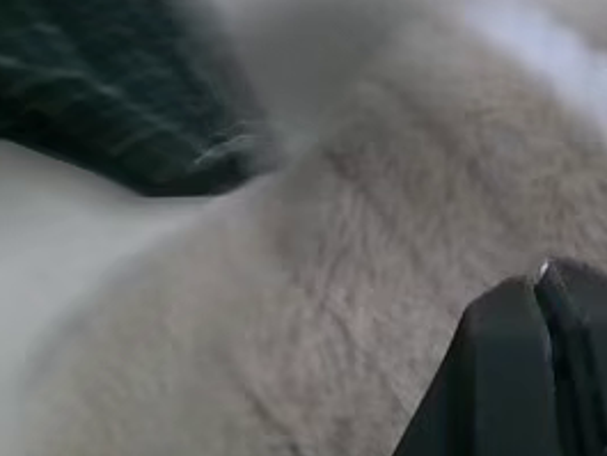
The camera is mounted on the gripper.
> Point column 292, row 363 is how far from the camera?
About 11.0 cm.
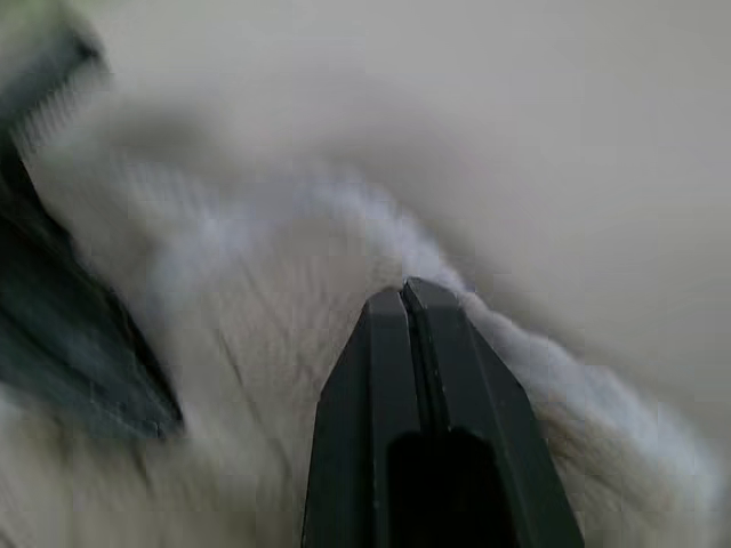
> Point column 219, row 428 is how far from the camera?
About 8.8 cm.
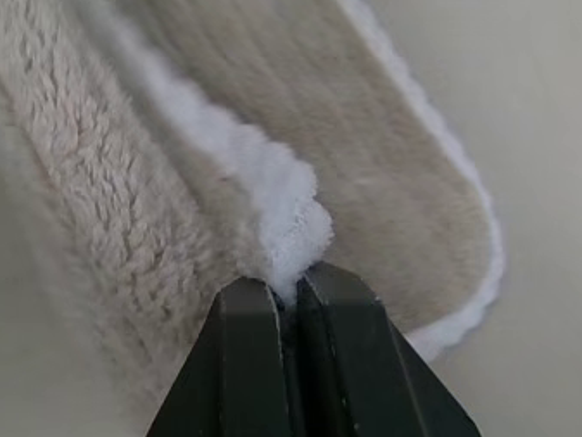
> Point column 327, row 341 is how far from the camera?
About 7.2 cm.
